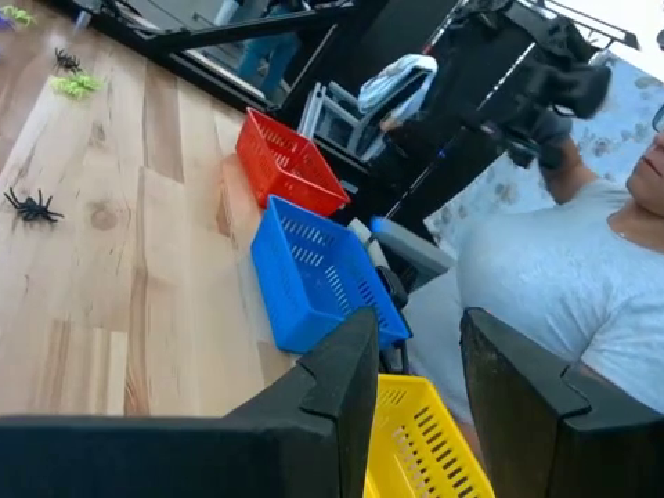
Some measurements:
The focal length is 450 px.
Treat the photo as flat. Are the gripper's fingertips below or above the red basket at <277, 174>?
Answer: below
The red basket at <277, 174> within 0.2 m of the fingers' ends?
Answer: no
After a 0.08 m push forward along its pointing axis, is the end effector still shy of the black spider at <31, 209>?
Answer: yes
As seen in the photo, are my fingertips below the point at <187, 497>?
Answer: no
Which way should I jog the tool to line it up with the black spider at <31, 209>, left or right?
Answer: left
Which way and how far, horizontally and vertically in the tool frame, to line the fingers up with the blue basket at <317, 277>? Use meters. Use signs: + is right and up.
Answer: (-0.083, -0.134)
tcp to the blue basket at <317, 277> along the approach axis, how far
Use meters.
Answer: 0.348
